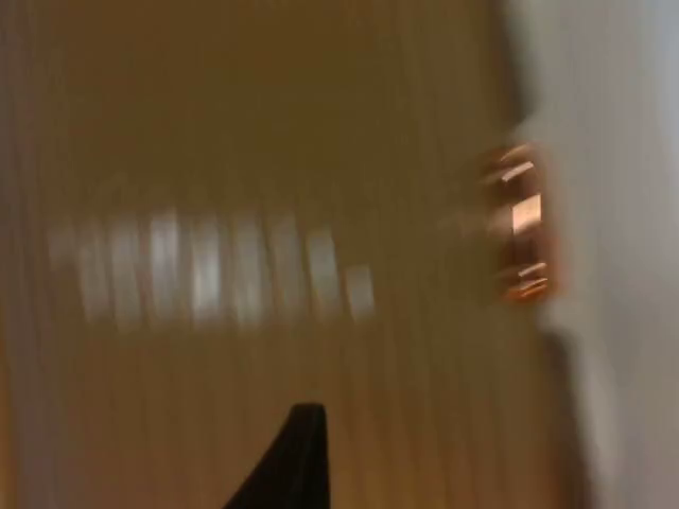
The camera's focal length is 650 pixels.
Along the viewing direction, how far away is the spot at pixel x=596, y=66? ~9.0 in
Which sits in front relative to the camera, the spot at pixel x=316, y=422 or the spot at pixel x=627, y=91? The spot at pixel x=316, y=422
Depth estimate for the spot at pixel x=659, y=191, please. ~9.6 in
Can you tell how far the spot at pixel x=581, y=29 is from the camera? ~8.9 in
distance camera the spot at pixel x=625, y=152 ~9.3 in
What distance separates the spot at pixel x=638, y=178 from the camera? ~9.4 in
